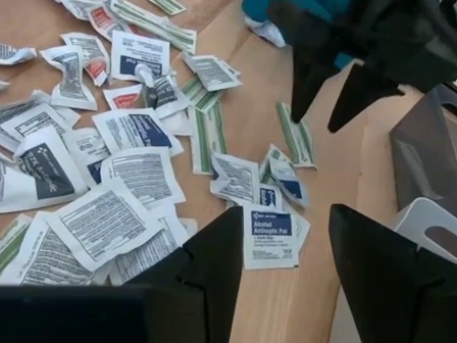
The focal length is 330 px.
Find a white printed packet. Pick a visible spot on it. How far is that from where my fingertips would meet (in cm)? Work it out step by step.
Where the fingertips would meet: pixel (286, 218), depth ≈ 10.9 cm
White printed packet: pixel (42, 183), depth ≈ 20.1 cm
Forward = object depth − fingertip depth = 20.1 − 10.9 = 9.2 cm
Right of the fingertips ≈ -14.0 cm
Down from the fingertips ≈ -0.5 cm
Total distance = √(forward² + right² + down²) = √(9.2² + (-14.0)² + (-0.5)²) = 16.8 cm
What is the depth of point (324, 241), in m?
0.29
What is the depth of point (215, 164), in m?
0.27
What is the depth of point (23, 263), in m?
0.18
